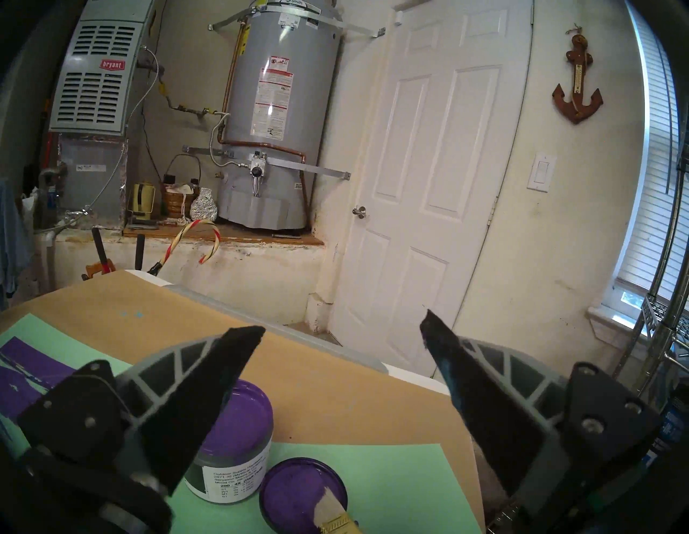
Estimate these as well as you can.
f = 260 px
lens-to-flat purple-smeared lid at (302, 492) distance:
18.8 cm
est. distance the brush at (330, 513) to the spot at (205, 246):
137.1 cm
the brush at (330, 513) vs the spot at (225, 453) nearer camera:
the spot at (225, 453)
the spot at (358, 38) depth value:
149.4 cm
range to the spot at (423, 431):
28.5 cm
